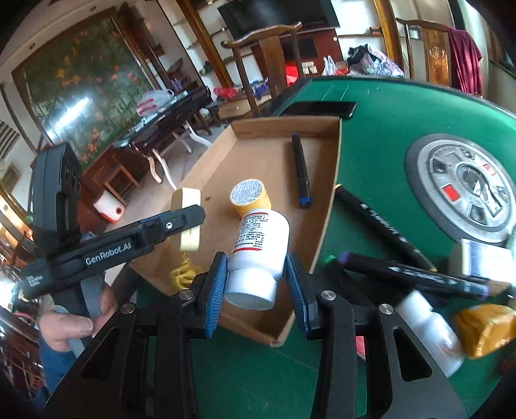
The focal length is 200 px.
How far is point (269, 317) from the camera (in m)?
0.15
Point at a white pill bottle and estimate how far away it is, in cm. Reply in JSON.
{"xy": [257, 259], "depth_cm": 10.0}
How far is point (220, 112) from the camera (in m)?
2.40
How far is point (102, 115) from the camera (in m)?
1.87
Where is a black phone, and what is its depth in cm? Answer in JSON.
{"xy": [342, 109], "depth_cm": 31.9}
